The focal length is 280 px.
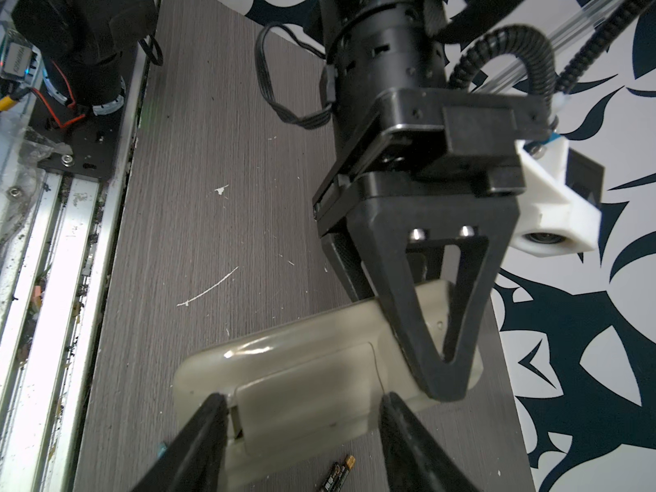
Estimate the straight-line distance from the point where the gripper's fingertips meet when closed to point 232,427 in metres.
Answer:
0.03

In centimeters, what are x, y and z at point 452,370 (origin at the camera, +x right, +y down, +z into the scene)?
(4.9, 4.7, 11.4)

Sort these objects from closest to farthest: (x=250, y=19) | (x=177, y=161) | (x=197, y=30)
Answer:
(x=177, y=161), (x=197, y=30), (x=250, y=19)

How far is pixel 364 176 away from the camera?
0.335 ft

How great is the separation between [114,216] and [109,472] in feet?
0.72

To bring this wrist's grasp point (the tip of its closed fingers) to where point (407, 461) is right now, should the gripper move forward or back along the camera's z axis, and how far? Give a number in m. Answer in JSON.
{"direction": "back", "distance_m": 0.018}

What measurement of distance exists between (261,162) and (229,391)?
0.35 metres

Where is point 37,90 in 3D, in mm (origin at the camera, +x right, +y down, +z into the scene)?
(-280, -141, 243)

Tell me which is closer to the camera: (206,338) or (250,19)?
(206,338)

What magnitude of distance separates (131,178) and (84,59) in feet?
0.36

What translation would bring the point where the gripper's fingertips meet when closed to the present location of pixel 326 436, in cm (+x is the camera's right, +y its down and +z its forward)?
(0.9, 1.6, 1.1)

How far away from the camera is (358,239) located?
110mm

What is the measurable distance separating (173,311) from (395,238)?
0.26 meters

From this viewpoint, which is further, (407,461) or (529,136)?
(529,136)

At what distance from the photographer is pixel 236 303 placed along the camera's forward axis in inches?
12.45

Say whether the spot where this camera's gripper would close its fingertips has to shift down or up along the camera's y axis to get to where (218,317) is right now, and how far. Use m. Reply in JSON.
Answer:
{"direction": "down", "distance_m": 0.024}

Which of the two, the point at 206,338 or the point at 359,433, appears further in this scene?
the point at 206,338

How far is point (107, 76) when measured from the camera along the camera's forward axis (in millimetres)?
248

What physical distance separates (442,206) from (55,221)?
327mm

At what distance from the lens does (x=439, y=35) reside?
12.4 cm

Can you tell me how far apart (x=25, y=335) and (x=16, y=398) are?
1.77 inches

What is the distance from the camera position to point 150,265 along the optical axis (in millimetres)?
276

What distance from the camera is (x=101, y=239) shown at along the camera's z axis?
0.26 meters

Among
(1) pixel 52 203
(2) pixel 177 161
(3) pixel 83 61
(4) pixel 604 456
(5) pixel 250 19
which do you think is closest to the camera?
(3) pixel 83 61

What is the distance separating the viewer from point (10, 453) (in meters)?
0.18

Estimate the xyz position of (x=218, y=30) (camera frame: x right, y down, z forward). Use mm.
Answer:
(-174, -317, 423)

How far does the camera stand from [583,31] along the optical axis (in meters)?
0.61
